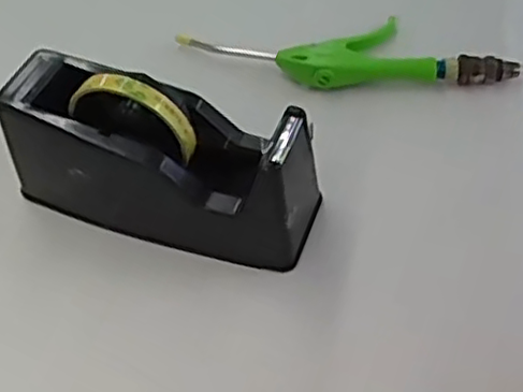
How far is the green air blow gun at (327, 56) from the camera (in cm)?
59.7
